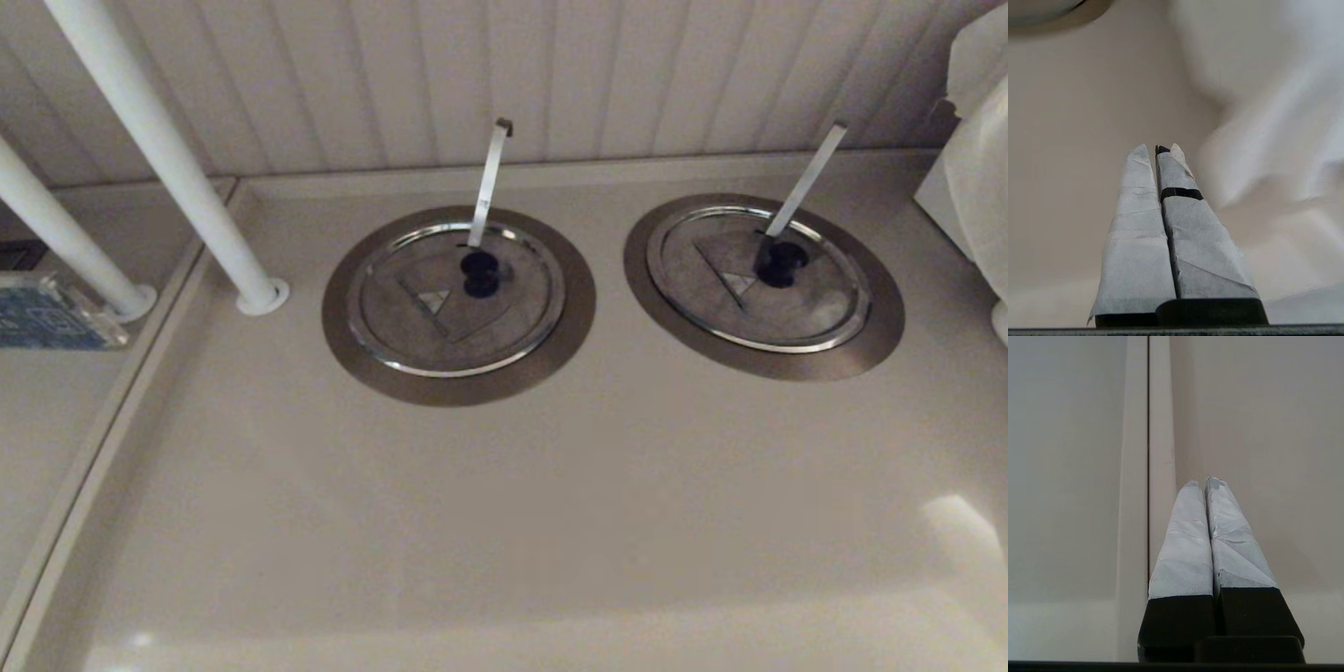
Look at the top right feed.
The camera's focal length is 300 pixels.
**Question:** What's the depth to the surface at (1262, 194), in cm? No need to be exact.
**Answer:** The surface at (1262, 194) sits about 34 centimeters away.

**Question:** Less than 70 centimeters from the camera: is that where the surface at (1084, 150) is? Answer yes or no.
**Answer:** Yes

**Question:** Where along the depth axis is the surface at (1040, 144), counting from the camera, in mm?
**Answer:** About 301 millimeters.

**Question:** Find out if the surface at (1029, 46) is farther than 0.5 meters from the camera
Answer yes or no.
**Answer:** No

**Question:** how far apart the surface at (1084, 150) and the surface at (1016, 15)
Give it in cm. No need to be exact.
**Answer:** Close to 23 centimeters.

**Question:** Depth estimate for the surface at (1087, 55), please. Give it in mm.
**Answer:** The surface at (1087, 55) sits about 375 millimeters away.

